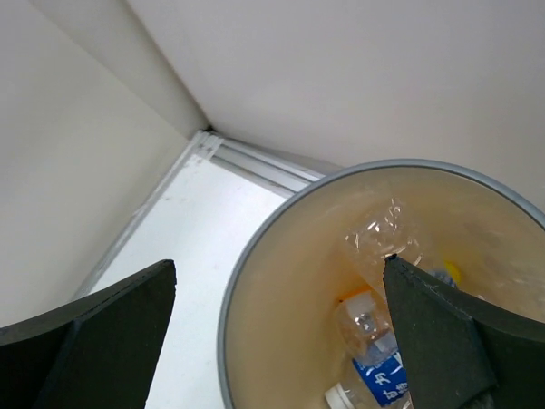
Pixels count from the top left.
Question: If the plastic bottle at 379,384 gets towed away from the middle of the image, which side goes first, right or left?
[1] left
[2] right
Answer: [2]

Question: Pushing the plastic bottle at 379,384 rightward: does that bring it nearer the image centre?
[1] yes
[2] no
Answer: [2]

